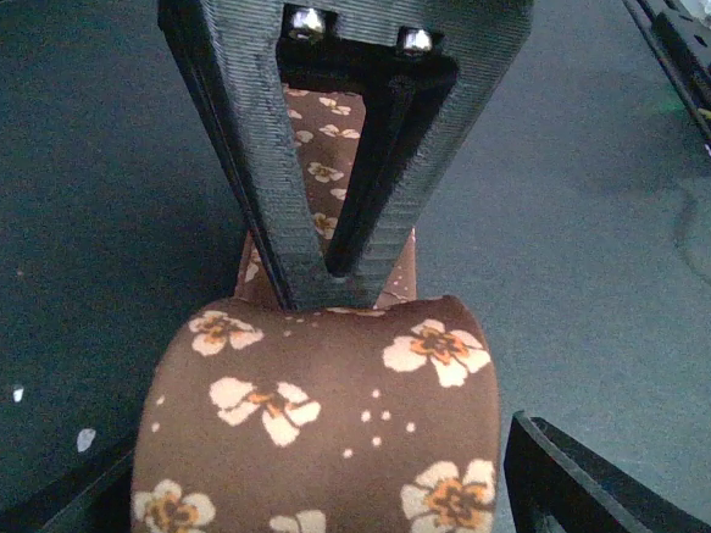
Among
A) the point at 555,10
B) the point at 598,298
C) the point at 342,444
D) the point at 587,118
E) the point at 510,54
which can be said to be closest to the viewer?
the point at 342,444

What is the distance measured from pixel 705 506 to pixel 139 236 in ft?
0.527

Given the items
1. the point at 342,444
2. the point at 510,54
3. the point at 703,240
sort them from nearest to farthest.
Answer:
the point at 342,444
the point at 510,54
the point at 703,240

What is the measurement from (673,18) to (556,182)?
0.220 metres

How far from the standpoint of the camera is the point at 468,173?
0.178 m

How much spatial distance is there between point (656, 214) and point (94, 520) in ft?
0.689

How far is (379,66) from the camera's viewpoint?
0.101 m

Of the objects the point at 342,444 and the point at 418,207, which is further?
the point at 418,207

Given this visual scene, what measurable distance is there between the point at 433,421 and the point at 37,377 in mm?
85

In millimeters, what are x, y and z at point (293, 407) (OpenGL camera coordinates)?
(-8, -19, -64)

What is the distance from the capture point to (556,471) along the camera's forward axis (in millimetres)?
73

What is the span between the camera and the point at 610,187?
19.5 cm

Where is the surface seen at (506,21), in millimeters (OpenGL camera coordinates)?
(28, 45, -90)

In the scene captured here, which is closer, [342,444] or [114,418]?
[342,444]

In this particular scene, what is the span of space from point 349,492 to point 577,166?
0.181 m

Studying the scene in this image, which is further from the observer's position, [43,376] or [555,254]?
[555,254]

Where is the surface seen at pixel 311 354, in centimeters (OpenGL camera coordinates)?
(-0.6, -1.3, -7.0)

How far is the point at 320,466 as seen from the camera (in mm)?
60

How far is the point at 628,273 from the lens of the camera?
0.543 feet

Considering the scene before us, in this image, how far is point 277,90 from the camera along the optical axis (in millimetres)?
81

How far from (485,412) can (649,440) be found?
0.088m

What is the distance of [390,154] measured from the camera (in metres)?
0.101

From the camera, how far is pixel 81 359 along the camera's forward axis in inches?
4.08
